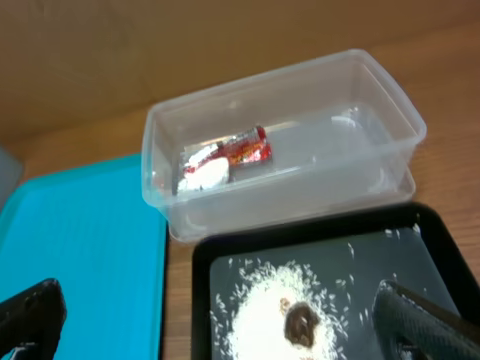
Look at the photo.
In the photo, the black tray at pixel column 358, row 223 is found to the right of the gripper.
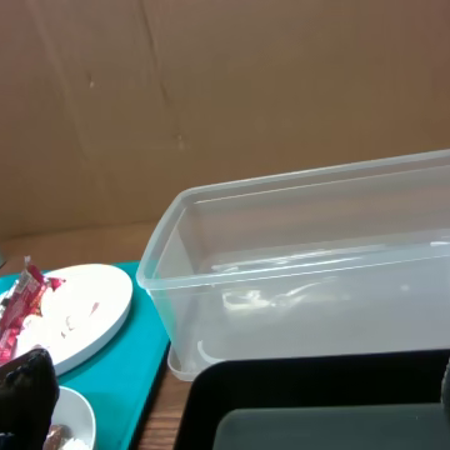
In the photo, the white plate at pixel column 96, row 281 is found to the left of the gripper.
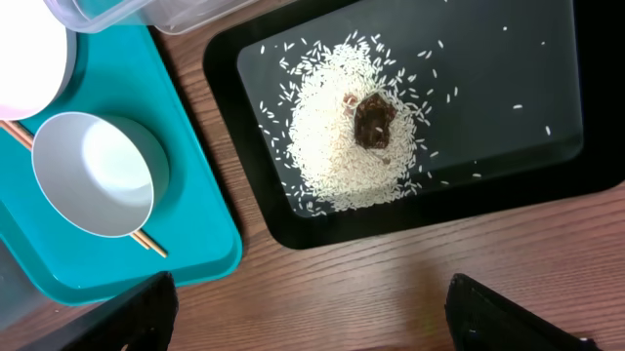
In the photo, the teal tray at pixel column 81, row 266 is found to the left of the gripper.
